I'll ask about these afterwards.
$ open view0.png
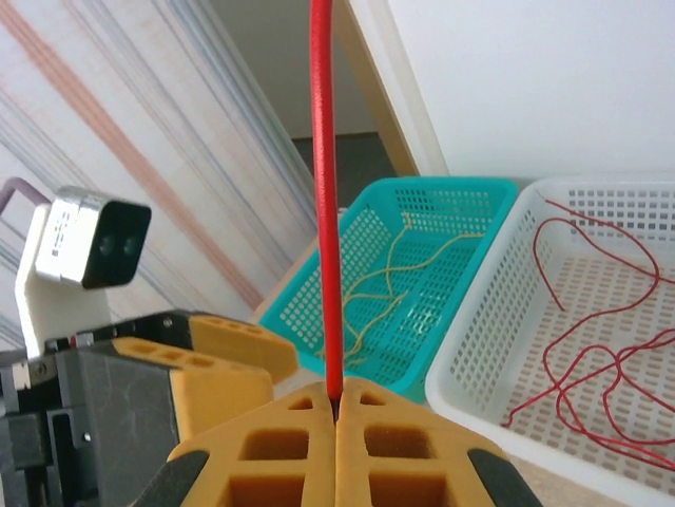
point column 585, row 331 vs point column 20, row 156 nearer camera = point column 585, row 331
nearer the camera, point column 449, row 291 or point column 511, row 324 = point column 511, row 324
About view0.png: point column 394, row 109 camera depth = 73 centimetres
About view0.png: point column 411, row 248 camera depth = 71 centimetres
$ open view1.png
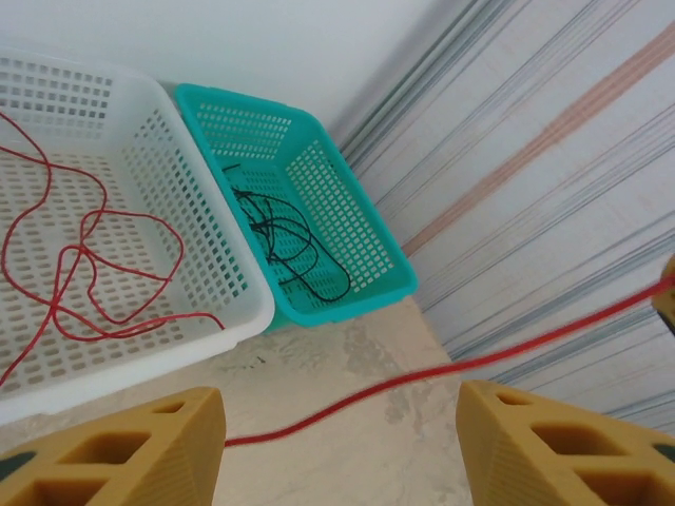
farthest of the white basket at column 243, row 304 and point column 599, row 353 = point column 599, row 353
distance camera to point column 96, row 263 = 41 centimetres
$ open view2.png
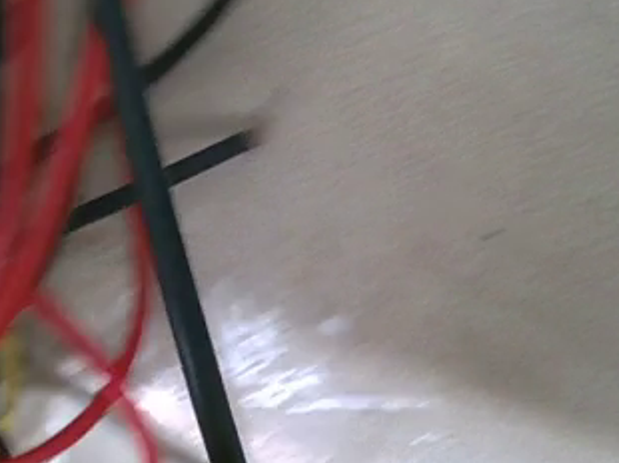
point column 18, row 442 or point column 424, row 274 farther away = point column 18, row 442
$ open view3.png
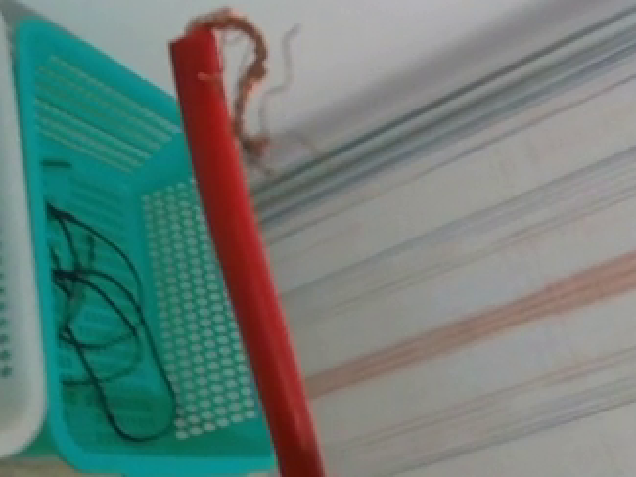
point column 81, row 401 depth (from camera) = 62 centimetres
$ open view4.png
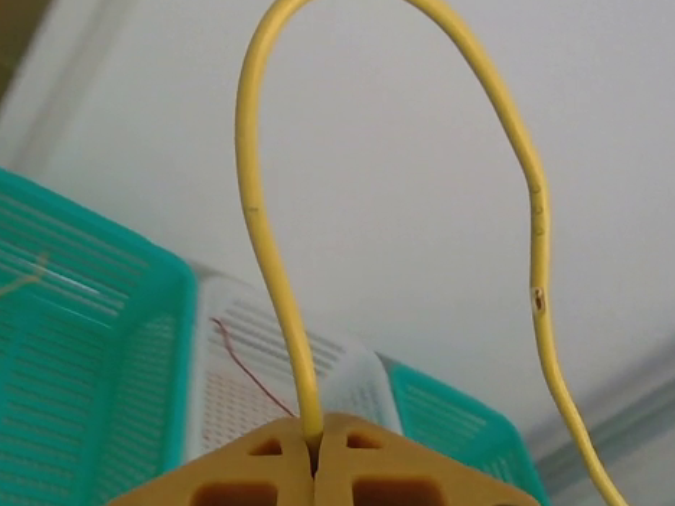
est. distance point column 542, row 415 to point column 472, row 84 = 65 centimetres
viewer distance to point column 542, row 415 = 100 centimetres
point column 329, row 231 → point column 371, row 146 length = 12 centimetres
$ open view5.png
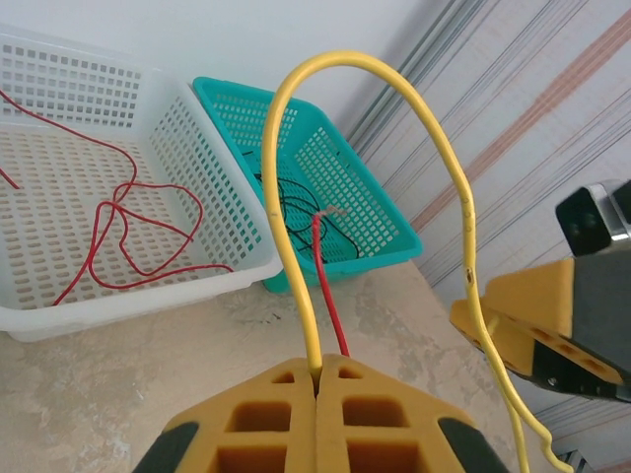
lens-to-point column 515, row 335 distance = 25 centimetres
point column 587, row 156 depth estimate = 60 centimetres
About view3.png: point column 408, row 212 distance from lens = 89 centimetres
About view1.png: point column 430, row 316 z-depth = 82 centimetres
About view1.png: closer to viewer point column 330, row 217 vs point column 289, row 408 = point column 289, row 408
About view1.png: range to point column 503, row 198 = 71 centimetres
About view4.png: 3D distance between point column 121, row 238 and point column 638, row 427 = 83 centimetres
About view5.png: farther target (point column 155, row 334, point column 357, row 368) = point column 155, row 334
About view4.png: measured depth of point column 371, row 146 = 63 centimetres
